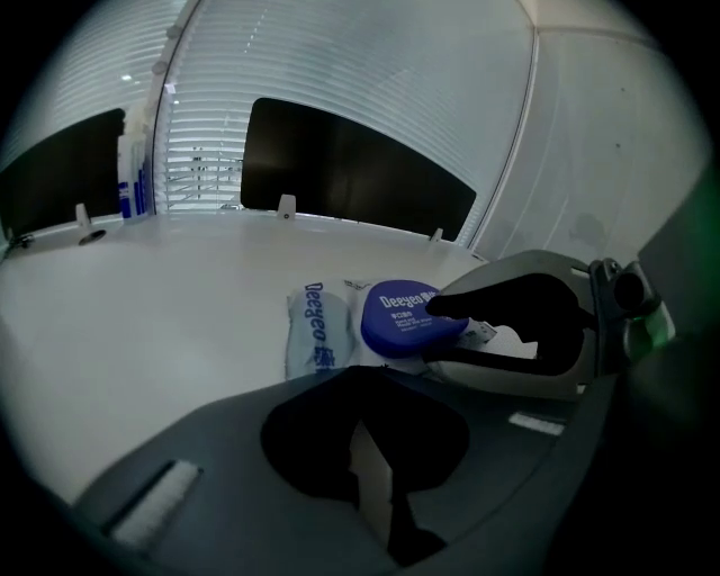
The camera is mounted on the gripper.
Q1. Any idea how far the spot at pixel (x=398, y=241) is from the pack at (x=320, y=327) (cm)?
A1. 37.4

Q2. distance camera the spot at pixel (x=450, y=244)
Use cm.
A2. 65.9

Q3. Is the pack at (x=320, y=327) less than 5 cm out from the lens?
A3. nope

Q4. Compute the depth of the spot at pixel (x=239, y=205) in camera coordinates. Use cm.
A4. 31.1

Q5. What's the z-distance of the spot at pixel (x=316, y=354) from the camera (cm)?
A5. 11.0

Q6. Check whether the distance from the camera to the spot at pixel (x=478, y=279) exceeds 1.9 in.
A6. yep

